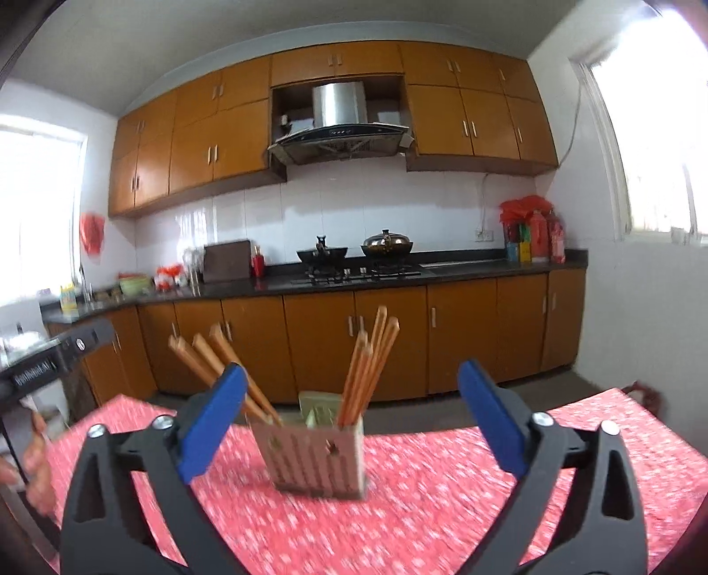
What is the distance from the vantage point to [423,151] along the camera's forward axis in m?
1.420

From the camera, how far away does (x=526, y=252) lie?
1.581 metres

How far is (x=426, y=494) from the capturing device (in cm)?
27.2

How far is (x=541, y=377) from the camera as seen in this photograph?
1431mm

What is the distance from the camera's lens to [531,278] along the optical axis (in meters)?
1.306

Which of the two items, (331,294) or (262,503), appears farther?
(331,294)

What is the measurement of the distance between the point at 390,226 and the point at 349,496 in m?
1.730

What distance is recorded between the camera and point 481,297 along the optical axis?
1.336m

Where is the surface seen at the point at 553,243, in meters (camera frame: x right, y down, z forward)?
(1.280, -0.281, 1.392)

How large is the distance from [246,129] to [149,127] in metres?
0.974

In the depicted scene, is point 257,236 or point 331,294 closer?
point 331,294

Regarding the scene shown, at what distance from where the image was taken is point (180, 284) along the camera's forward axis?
183.3 centimetres

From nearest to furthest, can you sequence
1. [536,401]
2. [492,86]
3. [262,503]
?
[262,503]
[536,401]
[492,86]

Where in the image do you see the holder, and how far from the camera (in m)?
(317, 460), 0.264 m

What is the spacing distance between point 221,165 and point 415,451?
1770 mm

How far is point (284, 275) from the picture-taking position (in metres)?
1.820

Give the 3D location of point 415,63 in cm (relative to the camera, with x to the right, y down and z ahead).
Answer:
(41.1, -148.5, 131.8)

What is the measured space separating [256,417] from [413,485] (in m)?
0.228
